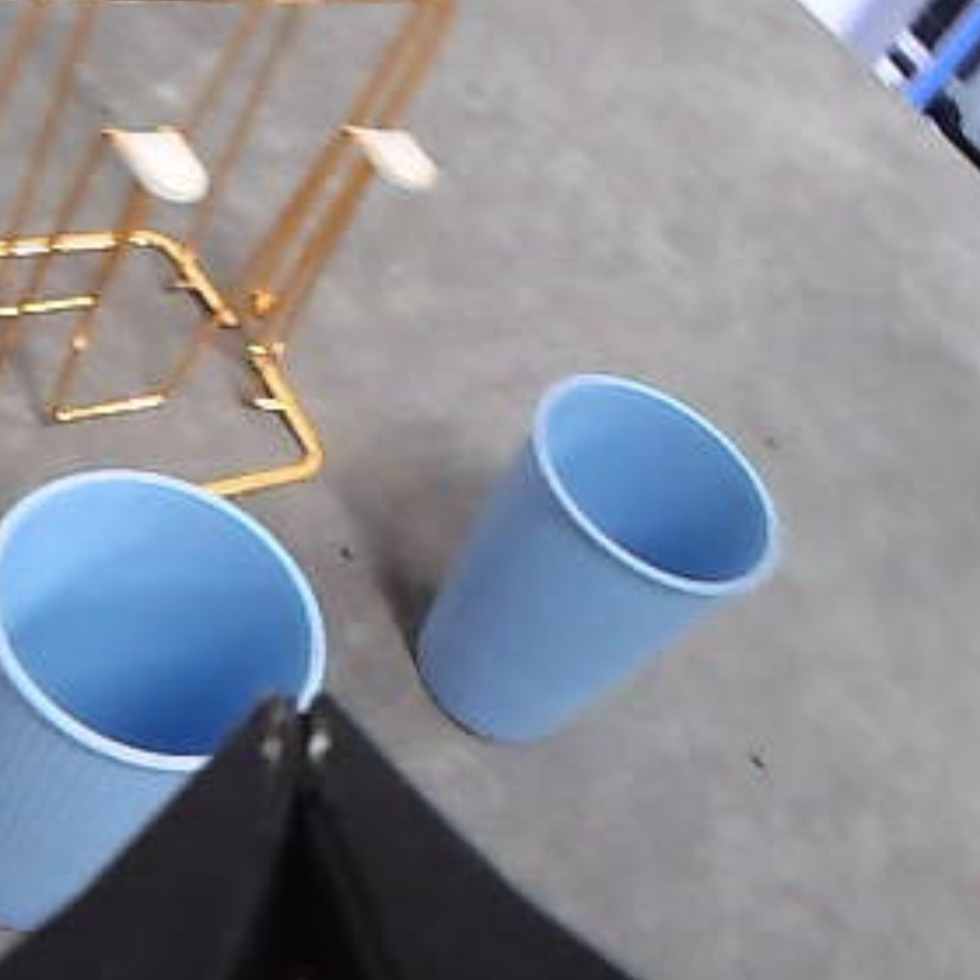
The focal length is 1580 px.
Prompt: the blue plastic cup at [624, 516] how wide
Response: about 2.6 in

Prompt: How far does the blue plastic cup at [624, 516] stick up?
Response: about 4.4 in

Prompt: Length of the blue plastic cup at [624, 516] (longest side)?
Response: about 4.8 in

